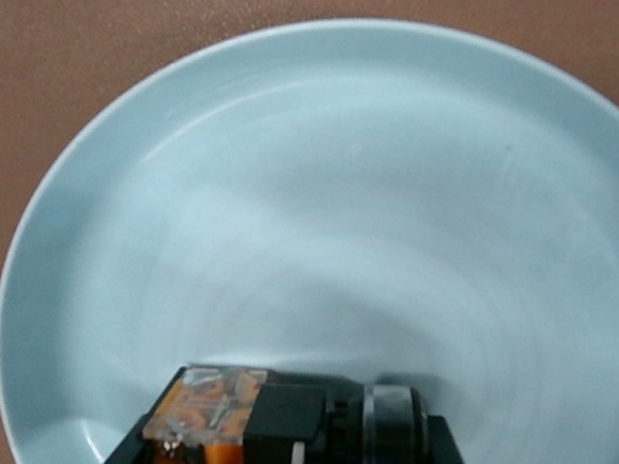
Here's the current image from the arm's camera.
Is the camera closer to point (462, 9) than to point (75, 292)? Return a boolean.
True
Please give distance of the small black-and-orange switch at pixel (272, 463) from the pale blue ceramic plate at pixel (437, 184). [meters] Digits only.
0.075
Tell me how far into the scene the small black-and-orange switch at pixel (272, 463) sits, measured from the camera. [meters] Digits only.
0.122
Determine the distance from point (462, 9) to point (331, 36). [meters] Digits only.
0.034
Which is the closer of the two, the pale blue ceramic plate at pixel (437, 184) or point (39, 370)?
pale blue ceramic plate at pixel (437, 184)
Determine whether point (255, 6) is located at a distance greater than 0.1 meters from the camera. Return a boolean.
True
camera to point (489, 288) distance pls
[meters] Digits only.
0.137
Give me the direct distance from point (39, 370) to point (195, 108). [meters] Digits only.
0.085
